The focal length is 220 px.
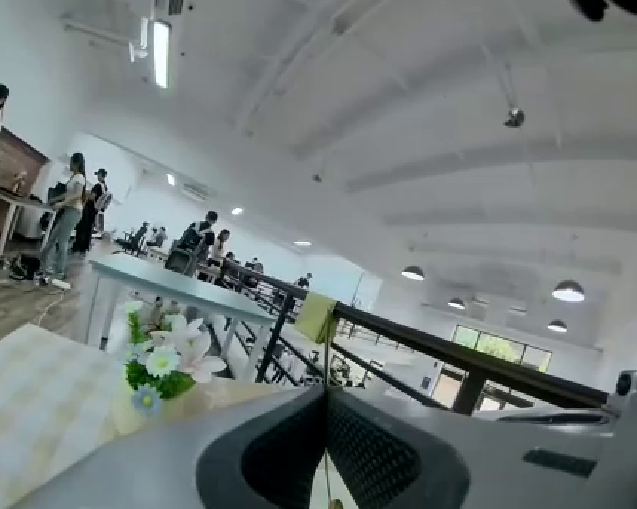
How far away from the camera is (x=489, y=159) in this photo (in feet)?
8.521

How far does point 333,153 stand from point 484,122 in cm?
254.4

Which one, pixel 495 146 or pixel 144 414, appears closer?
pixel 144 414

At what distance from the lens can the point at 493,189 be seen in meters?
2.973

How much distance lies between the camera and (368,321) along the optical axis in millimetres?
1006

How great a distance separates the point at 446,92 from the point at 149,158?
14.280 feet

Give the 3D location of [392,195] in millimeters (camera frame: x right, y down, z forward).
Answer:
(1521, -1247, 4487)

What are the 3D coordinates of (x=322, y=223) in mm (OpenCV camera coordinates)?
(98, -689, 4925)

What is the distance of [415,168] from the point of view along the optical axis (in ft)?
11.562

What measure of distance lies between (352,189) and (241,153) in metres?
2.412

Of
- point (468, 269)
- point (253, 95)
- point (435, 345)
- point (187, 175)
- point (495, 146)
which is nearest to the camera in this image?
point (435, 345)

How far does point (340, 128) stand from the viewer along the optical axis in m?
3.327

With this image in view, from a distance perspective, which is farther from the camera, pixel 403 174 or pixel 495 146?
pixel 403 174

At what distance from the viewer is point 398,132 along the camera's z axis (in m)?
2.989

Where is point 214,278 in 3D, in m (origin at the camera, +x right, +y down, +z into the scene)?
(-1.779, 0.380, 3.614)

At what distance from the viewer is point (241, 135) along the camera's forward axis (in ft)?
12.786

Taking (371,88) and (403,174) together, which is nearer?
(371,88)

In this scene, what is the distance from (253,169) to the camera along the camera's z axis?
13.507 feet

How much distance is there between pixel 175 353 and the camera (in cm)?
19.8

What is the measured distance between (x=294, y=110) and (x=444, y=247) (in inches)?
177.77

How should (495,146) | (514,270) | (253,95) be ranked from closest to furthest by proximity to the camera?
(495,146), (253,95), (514,270)

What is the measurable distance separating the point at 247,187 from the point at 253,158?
0.582 metres

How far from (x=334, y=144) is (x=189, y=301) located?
134.62 inches
